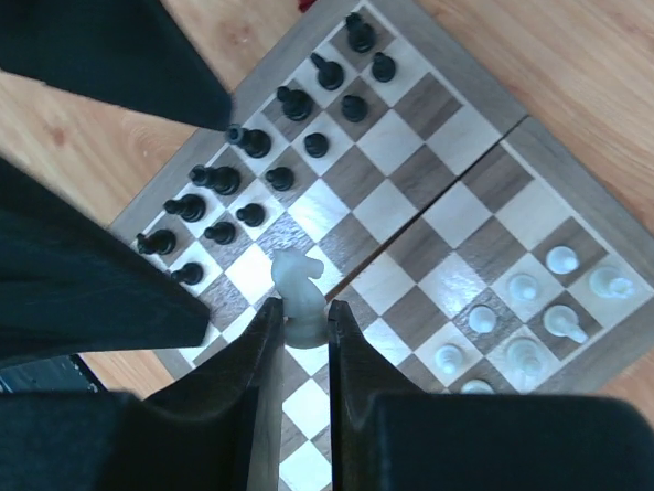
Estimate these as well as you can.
Between the surface at x=597, y=153 and the surface at x=13, y=93, the one lying at greater depth is the surface at x=13, y=93.
Looking through the camera, the surface at x=591, y=483 is about 2.9 cm away.
The segment joining the surface at x=591, y=483 and the surface at x=597, y=153 has a length of 30.7 cm.
Depth comparison of the surface at x=413, y=29 and the surface at x=252, y=22: the farther is the surface at x=252, y=22.
The estimated depth of the surface at x=2, y=330 from the camera is 9.8 cm.
Measured in 3D, the distance from the surface at x=13, y=93 to the surface at x=413, y=29 is 32.9 cm.
A string stretched from the surface at x=252, y=22 to the surface at x=2, y=330 would measure 30.0 cm.
